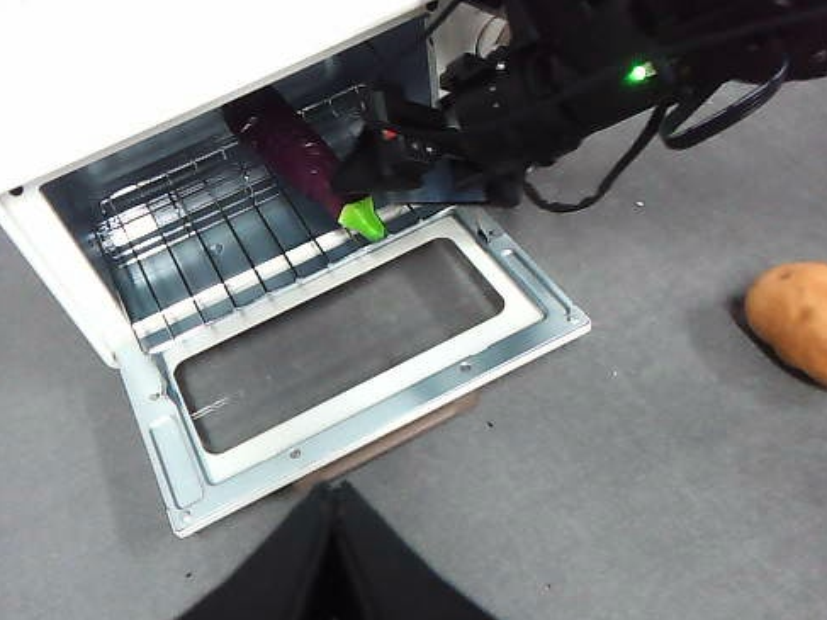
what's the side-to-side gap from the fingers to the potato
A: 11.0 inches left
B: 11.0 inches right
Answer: B
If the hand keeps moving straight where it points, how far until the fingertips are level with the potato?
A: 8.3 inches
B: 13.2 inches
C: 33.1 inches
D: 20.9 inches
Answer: B
